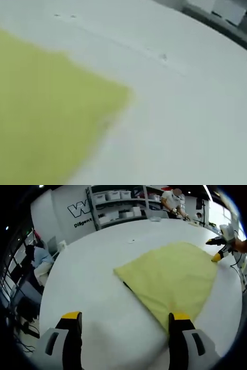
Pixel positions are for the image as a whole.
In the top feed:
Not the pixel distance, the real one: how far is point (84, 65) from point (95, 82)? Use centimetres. 3.8
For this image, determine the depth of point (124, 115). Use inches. 8.2
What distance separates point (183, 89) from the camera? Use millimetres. 291
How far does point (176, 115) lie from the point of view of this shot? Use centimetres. 23.7
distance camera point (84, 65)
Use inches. 10.1
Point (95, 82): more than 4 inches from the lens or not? Yes
